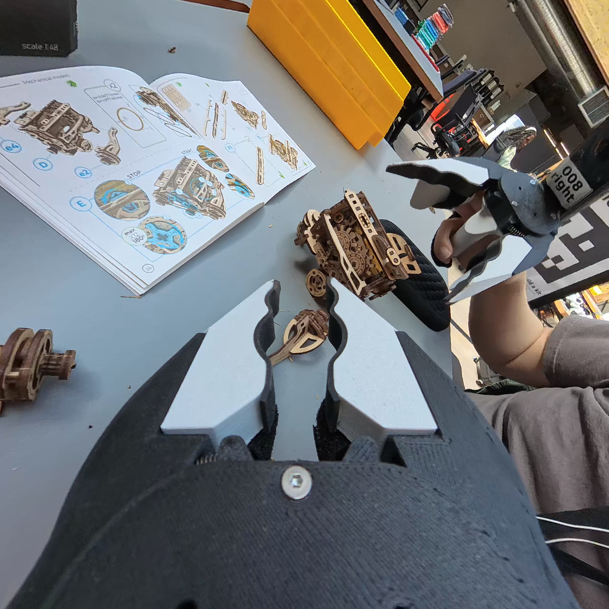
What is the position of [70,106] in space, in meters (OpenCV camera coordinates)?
(-0.152, -0.128, 0.166)

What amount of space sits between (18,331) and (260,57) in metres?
0.497

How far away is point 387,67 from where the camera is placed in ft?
1.750

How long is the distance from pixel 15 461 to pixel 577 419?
1.480 ft

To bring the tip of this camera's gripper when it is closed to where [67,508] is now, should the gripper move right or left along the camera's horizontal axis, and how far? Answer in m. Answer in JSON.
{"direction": "left", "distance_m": 0.046}

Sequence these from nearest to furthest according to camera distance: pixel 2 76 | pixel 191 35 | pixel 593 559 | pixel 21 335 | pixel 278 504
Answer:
1. pixel 278 504
2. pixel 21 335
3. pixel 2 76
4. pixel 593 559
5. pixel 191 35

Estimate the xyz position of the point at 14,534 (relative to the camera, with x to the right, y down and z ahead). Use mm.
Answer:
(-109, 87, 96)

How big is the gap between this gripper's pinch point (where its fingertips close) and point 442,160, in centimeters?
21.1

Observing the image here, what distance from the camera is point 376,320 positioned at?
100 millimetres

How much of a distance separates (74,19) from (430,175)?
306mm

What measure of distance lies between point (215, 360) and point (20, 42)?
0.259 meters

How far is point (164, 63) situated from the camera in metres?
0.257

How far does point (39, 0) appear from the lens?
15.9cm

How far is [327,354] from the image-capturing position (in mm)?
230

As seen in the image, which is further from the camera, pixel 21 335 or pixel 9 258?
pixel 9 258

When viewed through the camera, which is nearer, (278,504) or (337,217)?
(278,504)

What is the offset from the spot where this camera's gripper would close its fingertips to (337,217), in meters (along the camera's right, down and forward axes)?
(0.029, -0.060, 0.066)

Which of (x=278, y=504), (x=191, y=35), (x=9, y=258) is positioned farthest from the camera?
(x=191, y=35)

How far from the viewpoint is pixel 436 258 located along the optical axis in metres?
0.330

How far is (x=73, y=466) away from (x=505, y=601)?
15.3 cm

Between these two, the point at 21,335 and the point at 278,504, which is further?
the point at 21,335

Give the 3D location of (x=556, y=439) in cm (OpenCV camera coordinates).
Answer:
(26.7, 14.3, 27.0)

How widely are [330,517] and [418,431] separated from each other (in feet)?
0.098

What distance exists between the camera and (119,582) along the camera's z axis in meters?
0.039

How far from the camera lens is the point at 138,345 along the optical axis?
0.477 ft

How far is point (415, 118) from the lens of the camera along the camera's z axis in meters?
2.494

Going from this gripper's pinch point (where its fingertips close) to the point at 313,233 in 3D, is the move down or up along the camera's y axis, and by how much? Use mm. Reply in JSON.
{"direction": "up", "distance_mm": 46}
